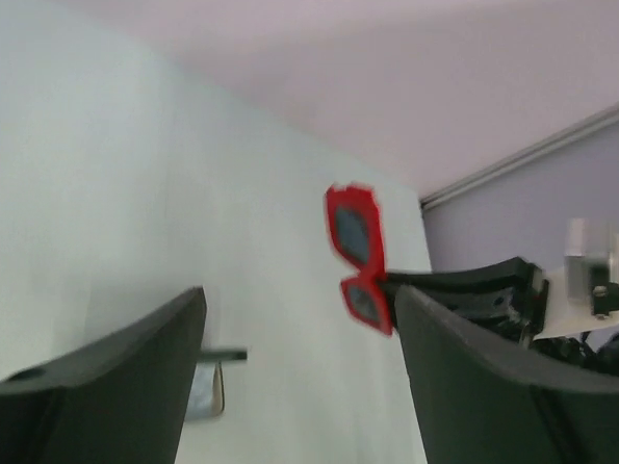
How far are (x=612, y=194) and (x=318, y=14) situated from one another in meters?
0.673

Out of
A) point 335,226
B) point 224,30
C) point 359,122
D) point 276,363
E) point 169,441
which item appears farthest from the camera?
point 359,122

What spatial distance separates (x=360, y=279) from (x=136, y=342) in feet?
0.784

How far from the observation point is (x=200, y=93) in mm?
657

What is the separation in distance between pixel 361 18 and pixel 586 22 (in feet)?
1.173

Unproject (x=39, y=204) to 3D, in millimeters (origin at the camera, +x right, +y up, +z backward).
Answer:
(-299, 30, -442)

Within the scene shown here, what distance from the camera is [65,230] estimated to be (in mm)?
451

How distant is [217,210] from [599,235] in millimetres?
476

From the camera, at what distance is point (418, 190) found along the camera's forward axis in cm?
106.0

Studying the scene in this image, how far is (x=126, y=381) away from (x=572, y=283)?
0.250 meters

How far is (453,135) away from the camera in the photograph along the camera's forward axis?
883 millimetres

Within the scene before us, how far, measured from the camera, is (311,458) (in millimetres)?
563

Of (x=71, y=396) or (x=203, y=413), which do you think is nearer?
(x=71, y=396)

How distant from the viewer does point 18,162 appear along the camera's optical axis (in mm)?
442

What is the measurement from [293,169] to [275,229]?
14.1 centimetres

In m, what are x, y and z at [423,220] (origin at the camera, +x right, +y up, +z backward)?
(0.305, 0.032, -1.088)

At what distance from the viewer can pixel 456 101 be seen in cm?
78.9

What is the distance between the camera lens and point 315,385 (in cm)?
61.2

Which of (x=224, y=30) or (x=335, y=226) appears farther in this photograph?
(x=224, y=30)

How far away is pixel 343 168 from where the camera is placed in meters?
0.859

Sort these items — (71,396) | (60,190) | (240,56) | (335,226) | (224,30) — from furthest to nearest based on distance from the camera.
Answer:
(240,56), (224,30), (60,190), (335,226), (71,396)

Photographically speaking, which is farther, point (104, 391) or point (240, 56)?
point (240, 56)

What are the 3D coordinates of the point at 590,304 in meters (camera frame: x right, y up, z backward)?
(0.160, -0.041, -0.231)
